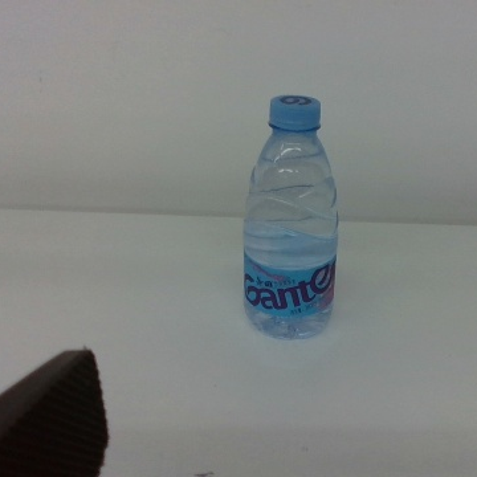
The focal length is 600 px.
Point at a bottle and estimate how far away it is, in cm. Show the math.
Position in the image: (292, 203)
Edges: (245, 217), (337, 217)
Apparent size = 337 − 245 = 92 px
True size ≈ 6.2 cm
Depth = focal length × true size / apparent size = 600 × 6.2 / 92 = 40.4 cm
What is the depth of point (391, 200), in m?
0.669
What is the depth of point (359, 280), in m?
0.519
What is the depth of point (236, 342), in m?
0.434
